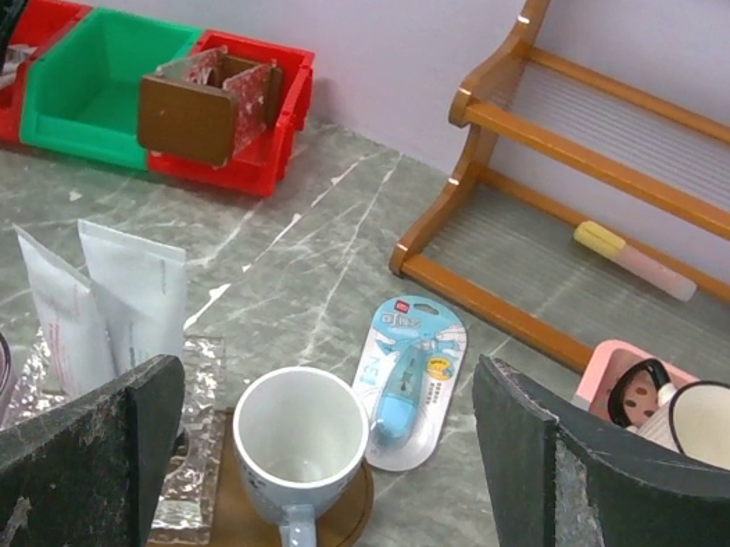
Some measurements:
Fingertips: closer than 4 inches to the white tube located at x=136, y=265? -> nope
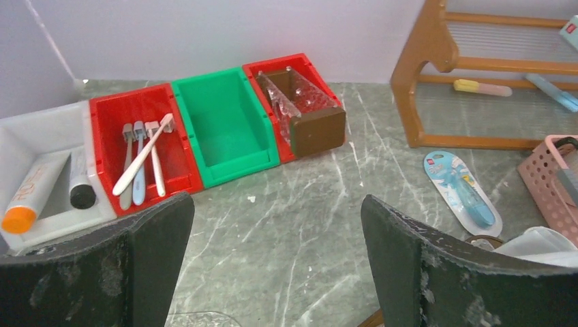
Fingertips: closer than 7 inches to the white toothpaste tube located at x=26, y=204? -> nope
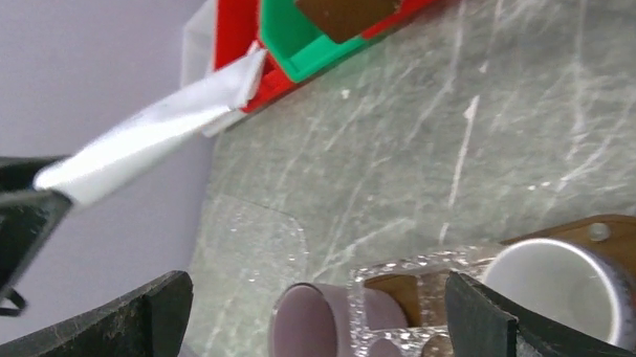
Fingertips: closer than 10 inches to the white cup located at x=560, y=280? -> yep
